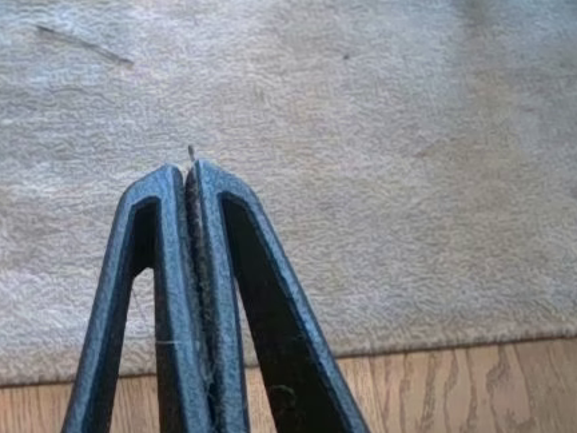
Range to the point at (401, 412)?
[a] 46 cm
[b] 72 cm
[b] 72 cm
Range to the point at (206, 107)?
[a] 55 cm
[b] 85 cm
[b] 85 cm
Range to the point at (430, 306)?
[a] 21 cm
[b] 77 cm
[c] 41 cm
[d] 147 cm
[b] 77 cm
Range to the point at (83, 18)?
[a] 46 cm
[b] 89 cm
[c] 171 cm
[b] 89 cm
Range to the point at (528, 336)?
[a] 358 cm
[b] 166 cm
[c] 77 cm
[c] 77 cm
